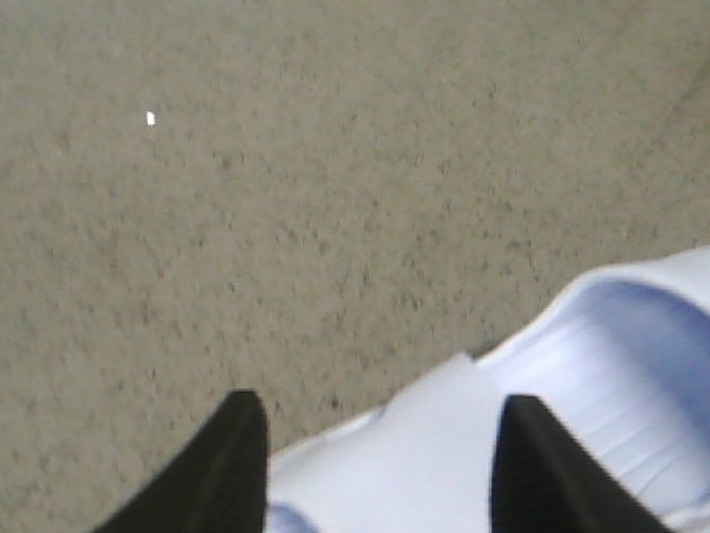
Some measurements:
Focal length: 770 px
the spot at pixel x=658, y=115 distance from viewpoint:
555 millimetres
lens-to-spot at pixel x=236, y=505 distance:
90 millimetres
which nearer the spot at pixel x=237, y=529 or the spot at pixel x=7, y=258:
the spot at pixel x=237, y=529
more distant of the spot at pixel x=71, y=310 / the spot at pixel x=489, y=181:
the spot at pixel x=489, y=181
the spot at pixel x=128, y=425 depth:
283 millimetres
